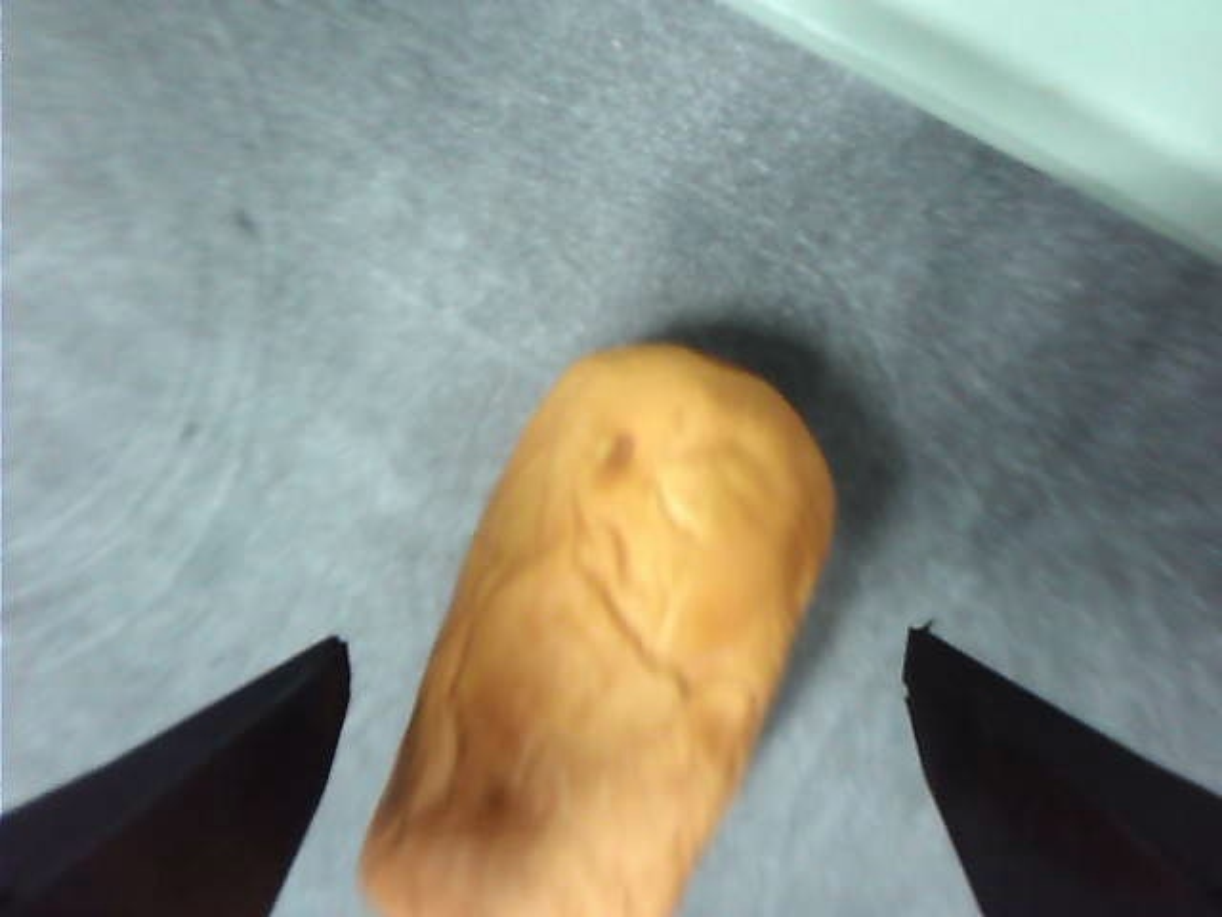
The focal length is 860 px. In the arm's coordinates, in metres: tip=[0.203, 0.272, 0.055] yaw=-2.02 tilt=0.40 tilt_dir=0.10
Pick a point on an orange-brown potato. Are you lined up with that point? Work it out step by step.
Orange-brown potato: pixel (652, 543)
Going straight down, the gripper lands at: (633, 662)
Gap right in the picture ≈ 0.005 m
Gap up in the picture ≈ 0.019 m
Picture right, in the arm's axes = (cos(yaw), sin(yaw)) = (cos(-2.02), sin(-2.02)) = (-0.434, -0.901)
Picture up, in the arm's axes = (-sin(yaw), cos(yaw)) = (0.901, -0.434)
Move = gap right × picture right + gap up × picture up = 0.005 × (-0.434, -0.901) + 0.019 × (0.901, -0.434) = (0.015, -0.013) m
Goal = tip + move = (0.203, 0.272) + (0.015, -0.013) = (0.218, 0.259) m
Length of the move = √(0.015² + (-0.013)²) = 0.01985 m
Lined up (within 0.02 m)? 0.01985 < 0.02, so yes
